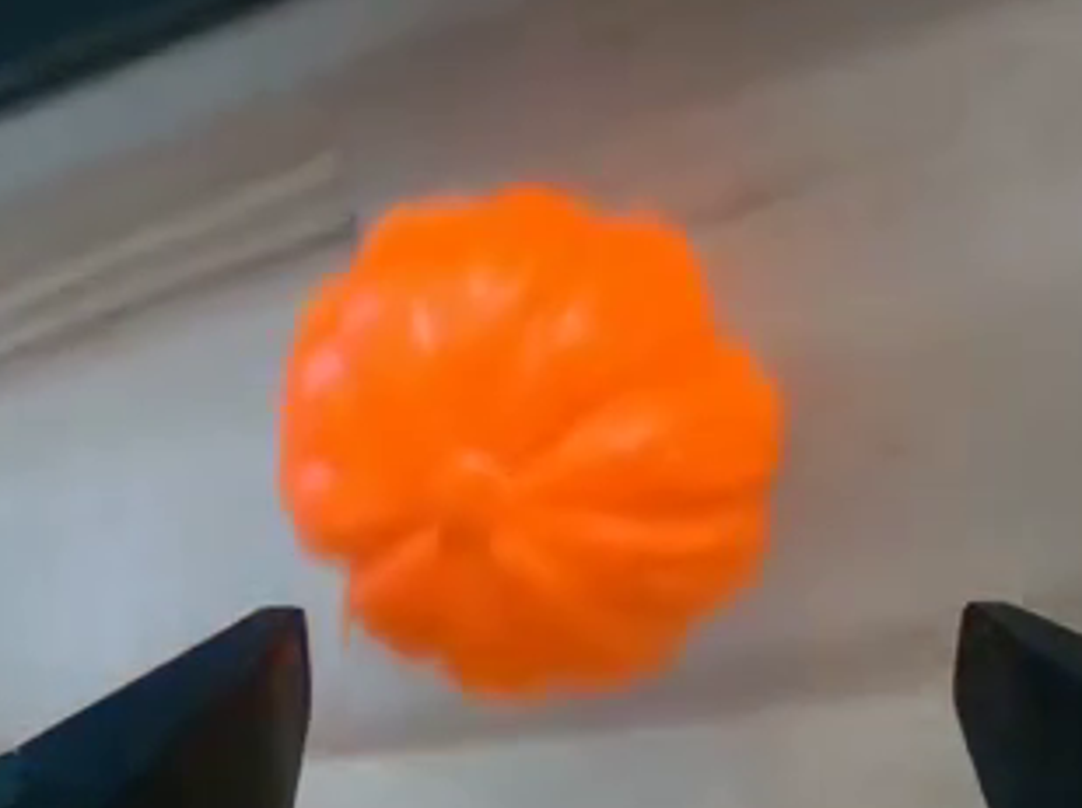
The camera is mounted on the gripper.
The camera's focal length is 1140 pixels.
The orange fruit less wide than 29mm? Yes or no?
no
